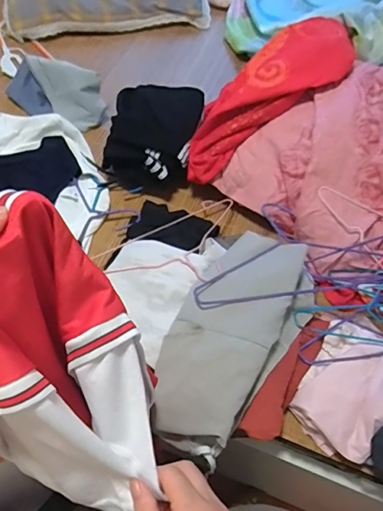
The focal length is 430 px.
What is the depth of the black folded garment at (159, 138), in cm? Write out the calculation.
Endpoints: (164, 86), (138, 190)
Real size: about 22.2 cm
Size in the image = sqrt((164 - 138)^2 + (190 - 86)^2) = 107 px
Depth = focal length * real size / size in the image = 430 * 22.2 / 107 = 89.2 cm
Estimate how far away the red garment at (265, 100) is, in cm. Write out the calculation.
Endpoints: (187, 156), (347, 30)
Real size: about 39.7 cm
Size in the image = sqrt((347 - 187)^2 + (156 - 30)^2) = 204 px
Depth = focal length * real size / size in the image = 430 * 39.7 / 204 = 83.7 cm
